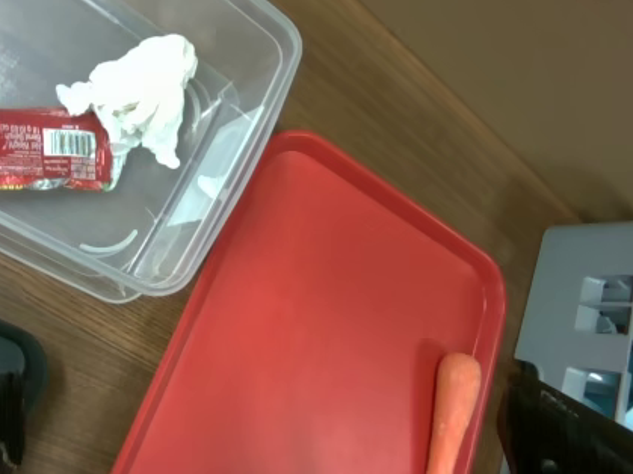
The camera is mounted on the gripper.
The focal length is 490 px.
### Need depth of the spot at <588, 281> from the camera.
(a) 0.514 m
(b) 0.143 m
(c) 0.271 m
a

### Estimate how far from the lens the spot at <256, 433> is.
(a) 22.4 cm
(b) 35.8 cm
b

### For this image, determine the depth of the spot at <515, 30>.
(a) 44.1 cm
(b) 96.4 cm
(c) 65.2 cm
a

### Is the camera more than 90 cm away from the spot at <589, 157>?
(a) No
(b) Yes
a

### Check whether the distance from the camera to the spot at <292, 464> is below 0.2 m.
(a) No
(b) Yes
a

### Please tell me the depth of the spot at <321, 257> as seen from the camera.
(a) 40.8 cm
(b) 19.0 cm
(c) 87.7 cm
a

